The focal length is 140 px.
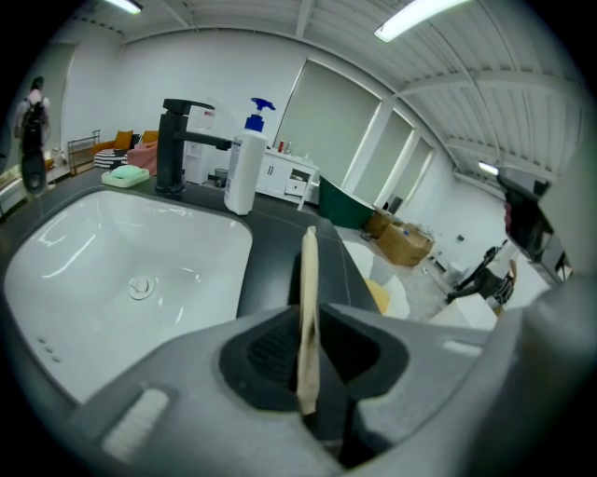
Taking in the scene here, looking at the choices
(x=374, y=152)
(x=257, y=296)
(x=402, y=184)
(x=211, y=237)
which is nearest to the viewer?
(x=257, y=296)

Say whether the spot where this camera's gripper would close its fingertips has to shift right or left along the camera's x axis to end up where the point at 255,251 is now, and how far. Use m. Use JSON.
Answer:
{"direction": "left", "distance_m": 0.076}

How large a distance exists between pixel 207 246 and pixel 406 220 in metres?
4.327

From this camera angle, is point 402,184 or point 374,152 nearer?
point 374,152

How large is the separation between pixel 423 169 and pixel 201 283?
4.280 metres

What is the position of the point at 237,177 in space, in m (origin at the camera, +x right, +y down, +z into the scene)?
(-0.104, -0.091, 0.194)

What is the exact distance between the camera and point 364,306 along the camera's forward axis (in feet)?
0.580

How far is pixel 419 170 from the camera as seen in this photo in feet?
8.798

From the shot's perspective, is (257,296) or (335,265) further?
(335,265)

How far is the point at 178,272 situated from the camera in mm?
123

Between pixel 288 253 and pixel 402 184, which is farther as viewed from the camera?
pixel 402 184

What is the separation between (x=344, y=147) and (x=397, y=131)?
125.7 centimetres

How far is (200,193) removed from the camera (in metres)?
0.241

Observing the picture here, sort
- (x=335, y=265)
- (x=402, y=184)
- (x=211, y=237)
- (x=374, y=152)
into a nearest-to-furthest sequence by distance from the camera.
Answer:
(x=211, y=237)
(x=335, y=265)
(x=374, y=152)
(x=402, y=184)

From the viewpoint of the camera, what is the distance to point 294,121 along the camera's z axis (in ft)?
6.274

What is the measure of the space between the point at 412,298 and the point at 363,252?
3.667 ft

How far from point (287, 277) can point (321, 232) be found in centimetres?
15.1

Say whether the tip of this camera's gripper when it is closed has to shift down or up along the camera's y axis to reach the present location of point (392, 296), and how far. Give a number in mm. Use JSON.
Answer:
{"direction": "down", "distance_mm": 455}

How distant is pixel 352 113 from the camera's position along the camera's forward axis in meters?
1.941

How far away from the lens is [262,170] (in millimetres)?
1780

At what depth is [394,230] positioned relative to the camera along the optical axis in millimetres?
2126

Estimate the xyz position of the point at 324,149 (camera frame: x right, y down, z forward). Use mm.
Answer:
(330, -1557, 2264)

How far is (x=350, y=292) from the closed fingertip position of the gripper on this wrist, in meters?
0.101

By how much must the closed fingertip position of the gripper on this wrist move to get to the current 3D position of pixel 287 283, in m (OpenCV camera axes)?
(-0.029, 0.003, 0.053)

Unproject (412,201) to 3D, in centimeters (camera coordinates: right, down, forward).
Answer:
(274.5, -89.8, 304.8)

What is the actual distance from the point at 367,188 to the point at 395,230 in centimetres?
116.8

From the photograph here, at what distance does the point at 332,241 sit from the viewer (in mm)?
285
